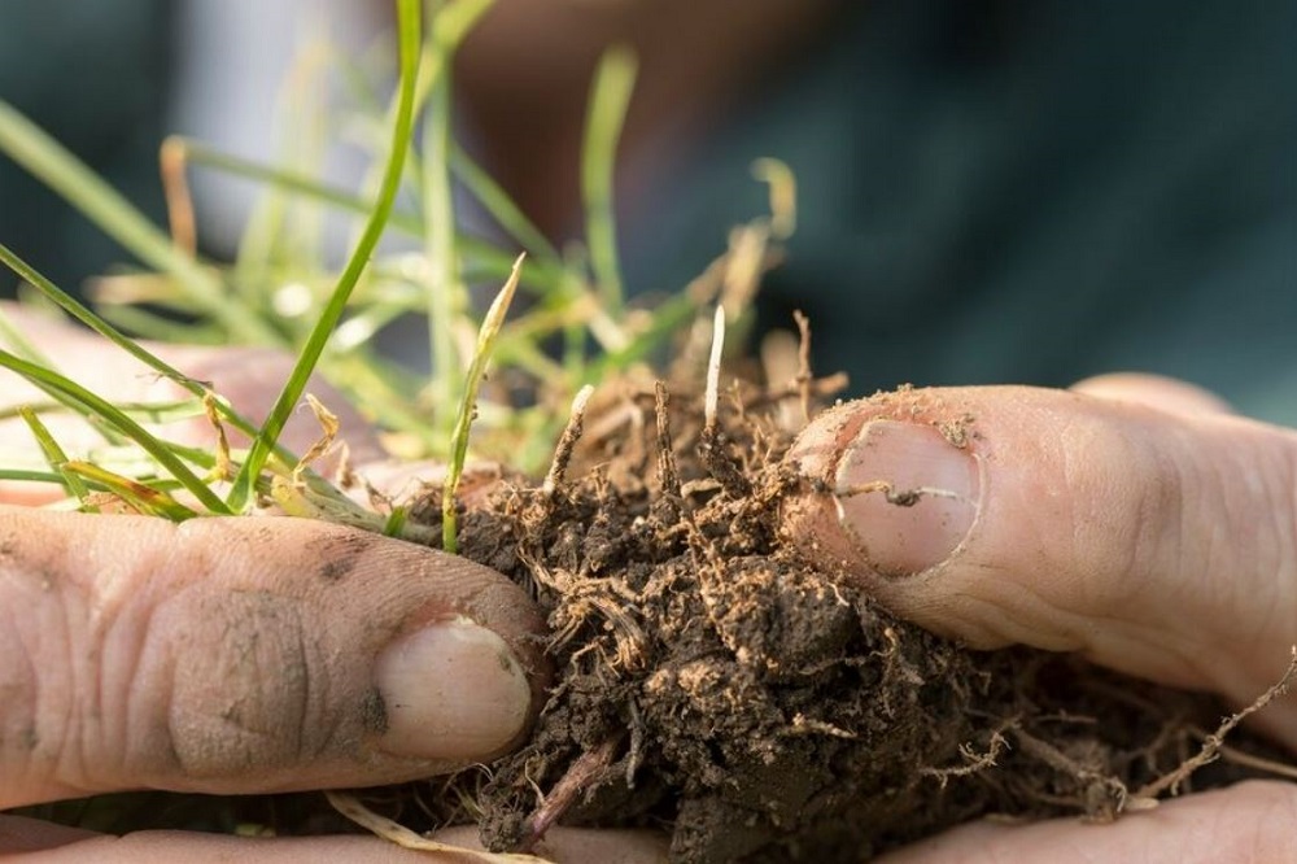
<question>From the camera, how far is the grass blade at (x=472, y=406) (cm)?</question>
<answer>Approx. 11.8 cm.</answer>
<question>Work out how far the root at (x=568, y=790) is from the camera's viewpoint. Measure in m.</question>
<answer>Approx. 0.115 m.</answer>
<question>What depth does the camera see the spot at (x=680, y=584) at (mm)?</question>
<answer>Approx. 117 mm.</answer>
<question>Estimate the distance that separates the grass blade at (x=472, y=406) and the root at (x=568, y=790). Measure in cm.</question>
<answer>Approx. 3.1 cm.</answer>
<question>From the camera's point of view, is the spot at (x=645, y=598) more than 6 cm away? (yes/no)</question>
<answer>Yes.</answer>
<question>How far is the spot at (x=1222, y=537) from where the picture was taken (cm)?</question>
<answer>Approx. 13.2 cm.</answer>
